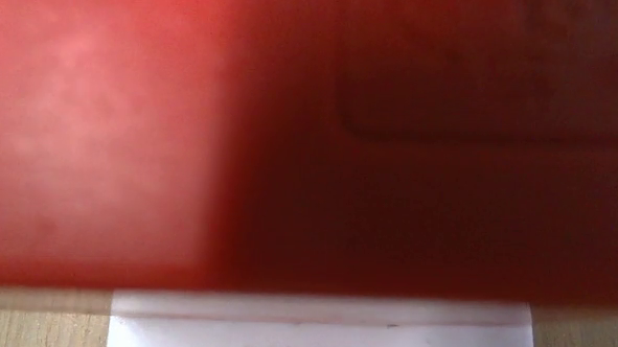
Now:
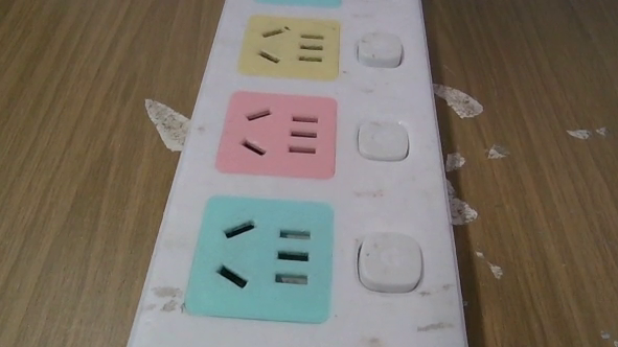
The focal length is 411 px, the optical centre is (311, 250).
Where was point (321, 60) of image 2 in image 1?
out of view
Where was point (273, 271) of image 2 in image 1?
out of view
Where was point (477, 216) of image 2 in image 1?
out of view
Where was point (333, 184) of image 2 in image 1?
out of view
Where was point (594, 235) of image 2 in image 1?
out of view
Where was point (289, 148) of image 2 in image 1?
out of view
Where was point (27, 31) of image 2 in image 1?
out of view
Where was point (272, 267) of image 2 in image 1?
out of view
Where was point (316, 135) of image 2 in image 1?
out of view
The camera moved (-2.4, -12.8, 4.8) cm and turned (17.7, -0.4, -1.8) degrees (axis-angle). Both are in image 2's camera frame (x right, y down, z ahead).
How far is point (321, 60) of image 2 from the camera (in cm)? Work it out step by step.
In image 1: out of view, so can't triangulate
Estimated depth ≈ 14.1 cm
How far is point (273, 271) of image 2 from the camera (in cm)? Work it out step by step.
In image 1: out of view, so can't triangulate
Estimated depth ≈ 10.0 cm
